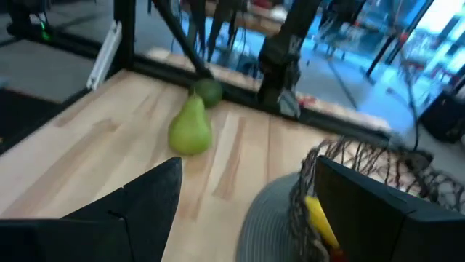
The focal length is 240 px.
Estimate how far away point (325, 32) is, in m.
4.029
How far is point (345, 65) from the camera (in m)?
4.365
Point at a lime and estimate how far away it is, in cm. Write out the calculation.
Position in the image: (208, 92)
Edge pixels: (196, 80), (219, 100)
Size in pixels = sqrt((219 - 196)^2 + (100 - 80)^2) = 30 px
Physical size ≈ 6.5 cm
Distance from the camera = focal length * physical size / size in pixels = 240 * 6.5 / 30 = 52.0 cm
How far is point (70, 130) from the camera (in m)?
0.378
